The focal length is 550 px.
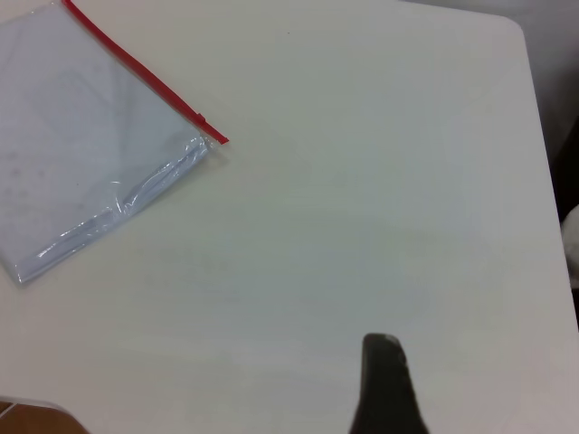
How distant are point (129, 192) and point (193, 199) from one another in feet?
0.204

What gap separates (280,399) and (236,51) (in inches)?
15.90

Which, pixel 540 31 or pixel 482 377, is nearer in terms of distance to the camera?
pixel 482 377

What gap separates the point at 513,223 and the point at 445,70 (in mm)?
216

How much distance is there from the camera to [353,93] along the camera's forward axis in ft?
2.082

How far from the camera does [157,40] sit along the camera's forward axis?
65.4cm

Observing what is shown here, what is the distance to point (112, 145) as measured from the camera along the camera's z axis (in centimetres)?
57.0

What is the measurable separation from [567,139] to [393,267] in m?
0.542

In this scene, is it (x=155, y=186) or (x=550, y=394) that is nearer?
(x=550, y=394)

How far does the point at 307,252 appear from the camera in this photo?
1.721 ft

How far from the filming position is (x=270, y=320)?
0.488 metres

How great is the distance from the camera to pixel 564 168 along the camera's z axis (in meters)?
0.884

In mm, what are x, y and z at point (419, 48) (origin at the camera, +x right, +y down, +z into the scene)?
(166, -213, 681)

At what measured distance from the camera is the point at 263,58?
2.139 ft

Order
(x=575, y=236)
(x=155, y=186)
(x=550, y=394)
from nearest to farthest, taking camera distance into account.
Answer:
(x=550, y=394) → (x=155, y=186) → (x=575, y=236)

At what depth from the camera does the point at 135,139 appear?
57.6 centimetres

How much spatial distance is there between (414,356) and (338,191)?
7.09 inches

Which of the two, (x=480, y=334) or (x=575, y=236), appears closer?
(x=480, y=334)

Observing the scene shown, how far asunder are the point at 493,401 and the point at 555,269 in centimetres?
15.3

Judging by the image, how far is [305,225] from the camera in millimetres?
540

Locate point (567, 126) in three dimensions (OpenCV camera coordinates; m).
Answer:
(0.473, -0.160, 0.928)

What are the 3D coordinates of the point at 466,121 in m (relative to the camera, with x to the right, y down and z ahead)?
(0.205, -0.113, 0.625)

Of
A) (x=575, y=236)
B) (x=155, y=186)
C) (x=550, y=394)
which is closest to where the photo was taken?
(x=550, y=394)
